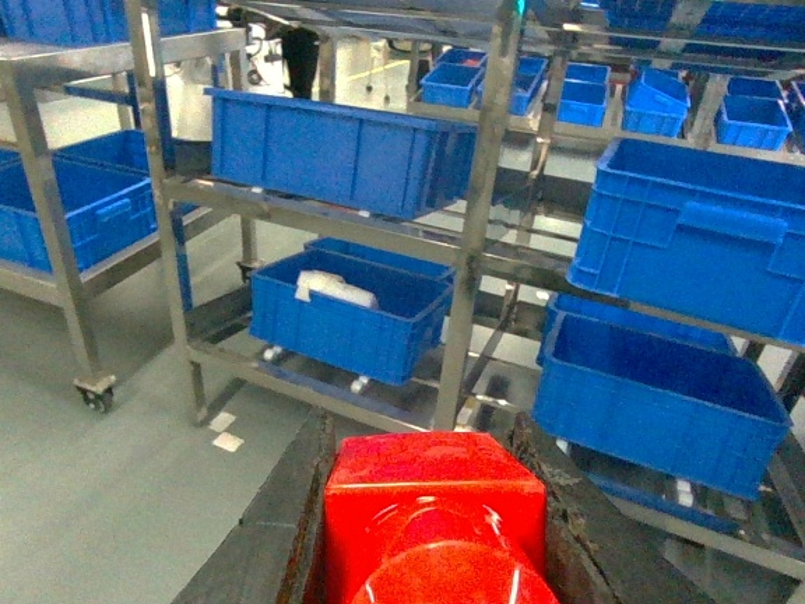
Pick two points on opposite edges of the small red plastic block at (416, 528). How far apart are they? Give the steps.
Physical size ≈ 2.9 cm
Edges: (326, 528), (544, 528)
Size in the image = 544 - 326 = 218 px
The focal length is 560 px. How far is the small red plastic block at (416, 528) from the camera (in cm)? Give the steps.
Depth = focal length * physical size / size in the image = 560 * 2.9 / 218 = 7.4 cm
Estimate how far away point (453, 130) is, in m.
1.018
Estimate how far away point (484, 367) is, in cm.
154.5
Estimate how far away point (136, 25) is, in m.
0.983
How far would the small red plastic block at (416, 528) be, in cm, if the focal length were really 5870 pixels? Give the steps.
Depth = focal length * physical size / size in the image = 5870 * 2.9 / 218 = 78.1 cm
